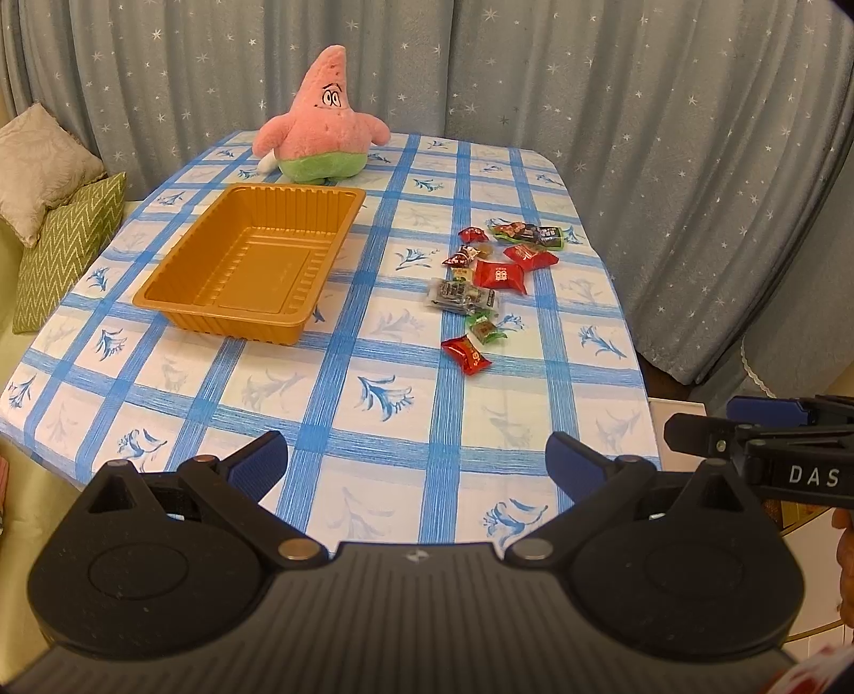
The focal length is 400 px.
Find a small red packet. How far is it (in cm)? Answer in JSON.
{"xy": [464, 353], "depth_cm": 39.2}
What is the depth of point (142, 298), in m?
0.348
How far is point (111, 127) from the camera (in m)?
0.844
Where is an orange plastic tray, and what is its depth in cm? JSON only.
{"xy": [247, 273], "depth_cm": 47.9}
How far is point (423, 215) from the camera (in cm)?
59.0
